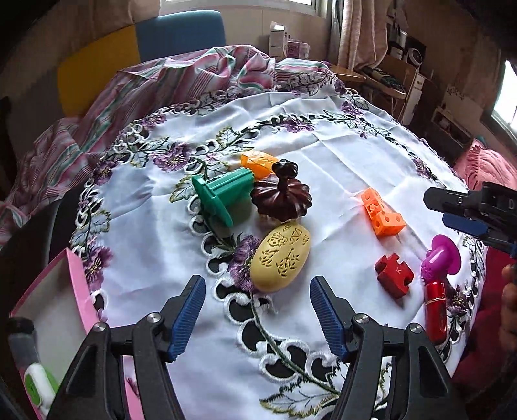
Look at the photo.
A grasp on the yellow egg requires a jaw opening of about 0.042 m.
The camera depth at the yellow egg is 0.162 m.
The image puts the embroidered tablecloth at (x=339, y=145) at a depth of 0.310 m.
